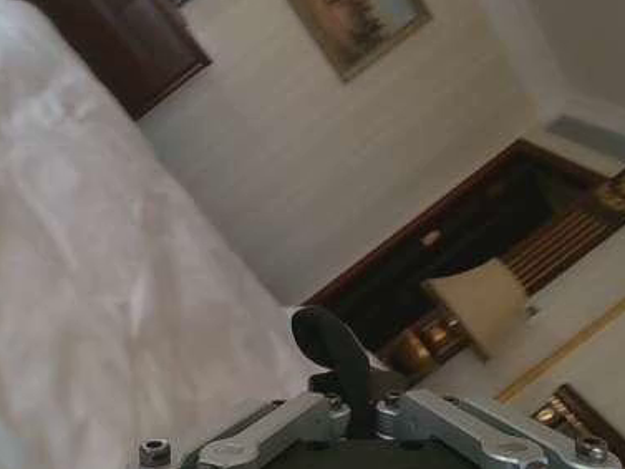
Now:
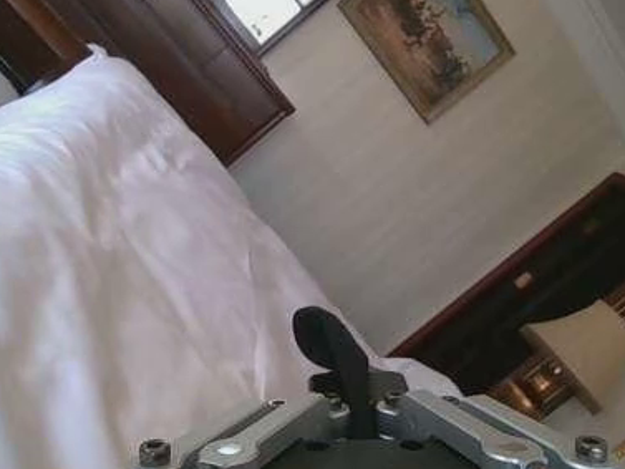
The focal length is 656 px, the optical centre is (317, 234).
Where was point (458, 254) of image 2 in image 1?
[370, 211]
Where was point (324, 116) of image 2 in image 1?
[242, 70]
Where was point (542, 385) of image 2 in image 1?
[438, 335]
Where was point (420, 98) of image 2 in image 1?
[338, 57]
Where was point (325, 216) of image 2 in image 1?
[241, 170]
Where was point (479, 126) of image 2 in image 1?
[395, 88]
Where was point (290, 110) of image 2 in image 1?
[207, 62]
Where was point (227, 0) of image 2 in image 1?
out of view
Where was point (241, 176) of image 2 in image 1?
[151, 127]
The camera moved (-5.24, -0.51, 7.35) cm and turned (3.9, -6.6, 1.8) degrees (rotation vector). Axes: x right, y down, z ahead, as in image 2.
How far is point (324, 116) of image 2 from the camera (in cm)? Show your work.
Same point in image 1: (242, 70)
Lens distortion: small
Corrected for the turn = (242, 70) rotated by (-3.9, 6.6, -1.8) degrees = (314, 119)
Disparity in x = 314 - 324 = -10 px
Pixels from centre = 314 - 317 = -3 px
Depth = (focal length * move right - pixels from centre * move ahead) / disparity = (656 * (-5.24) - (-3) * 7.35) / (-10) = (-3437.44 - (-22.05)) / (-10) = -3415.39 / (-10) = 341.5 cm
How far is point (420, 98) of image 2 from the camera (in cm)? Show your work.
Same point in image 1: (338, 57)
Lens distortion: small
Corrected for the turn = (338, 57) rotated by (-3.9, 6.6, -1.8) degrees = (408, 101)
Disparity in x = 408 - 420 = -12 px
Pixels from centre = 408 - 317 = 91 px
Depth = (focal length * move right - pixels from centre * move ahead) / disparity = (656 * (-5.24) - 91 * 7.35) / (-12) = (-3437.44 - 668.85) / (-12) = -4106.29 / (-12) = 342.2 cm
